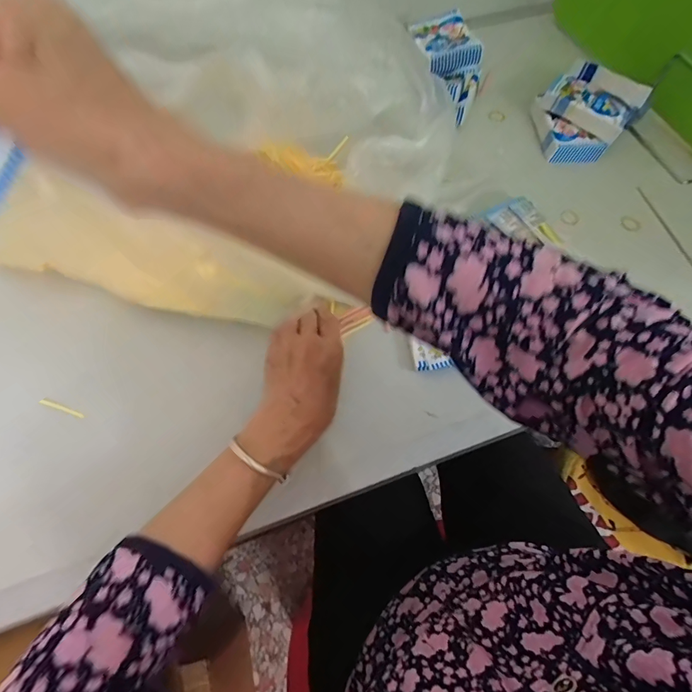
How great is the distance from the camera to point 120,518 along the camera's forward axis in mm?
342

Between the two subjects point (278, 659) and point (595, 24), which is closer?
point (595, 24)

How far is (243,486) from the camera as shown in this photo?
0.28 metres

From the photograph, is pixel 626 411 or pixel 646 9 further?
pixel 646 9

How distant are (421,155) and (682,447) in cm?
36.8

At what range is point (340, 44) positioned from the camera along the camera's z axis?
419mm

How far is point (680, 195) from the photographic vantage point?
51.5 centimetres

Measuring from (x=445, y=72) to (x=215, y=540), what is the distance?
0.58m

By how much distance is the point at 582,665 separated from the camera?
0.759 feet

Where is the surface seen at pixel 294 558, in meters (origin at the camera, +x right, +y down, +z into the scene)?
(-0.101, 0.418, 0.803)

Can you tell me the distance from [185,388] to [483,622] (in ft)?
1.08

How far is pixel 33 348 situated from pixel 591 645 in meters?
0.53

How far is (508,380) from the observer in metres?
0.23

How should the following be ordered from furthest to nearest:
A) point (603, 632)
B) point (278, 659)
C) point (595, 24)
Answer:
point (278, 659) → point (595, 24) → point (603, 632)

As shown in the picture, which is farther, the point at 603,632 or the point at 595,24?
the point at 595,24

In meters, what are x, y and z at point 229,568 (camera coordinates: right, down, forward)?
(-0.227, 0.433, 0.791)

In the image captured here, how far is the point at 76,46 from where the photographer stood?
160 millimetres

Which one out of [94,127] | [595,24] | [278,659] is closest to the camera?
[94,127]

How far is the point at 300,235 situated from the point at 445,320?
3.29 inches

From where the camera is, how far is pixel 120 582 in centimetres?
22.3

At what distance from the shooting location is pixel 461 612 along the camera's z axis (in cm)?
31.7

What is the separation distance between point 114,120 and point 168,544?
228mm

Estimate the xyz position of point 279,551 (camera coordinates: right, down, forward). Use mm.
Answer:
(-132, 407, 806)
